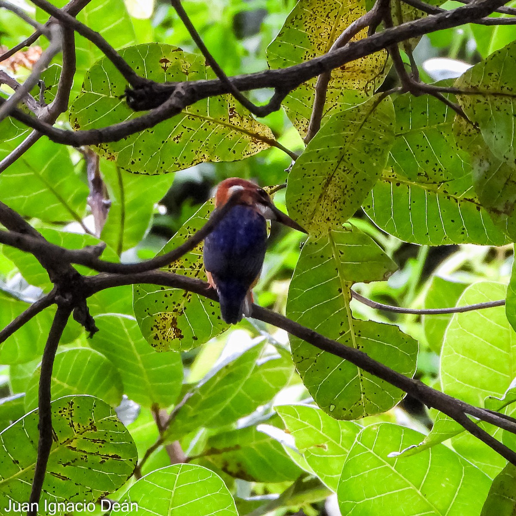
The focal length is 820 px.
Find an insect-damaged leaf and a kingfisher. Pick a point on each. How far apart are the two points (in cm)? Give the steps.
Insect-damaged leaf: pixel (170, 134), depth ~ 50.5 cm
Kingfisher: pixel (239, 245), depth ~ 46.7 cm
Gap across the image ~ 8.2 cm
Depth gap = 50.5 - 46.7 = 3.8 cm
Straight-line distance = sqrt(gap across the image**2 + depth gap**2) = sqrt(8.2**2 + 3.8**2) = 9.0 cm
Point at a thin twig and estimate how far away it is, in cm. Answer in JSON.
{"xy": [426, 310], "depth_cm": 58.0}
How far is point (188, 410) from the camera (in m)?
0.612
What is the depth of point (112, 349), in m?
0.606
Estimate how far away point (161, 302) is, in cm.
53.4
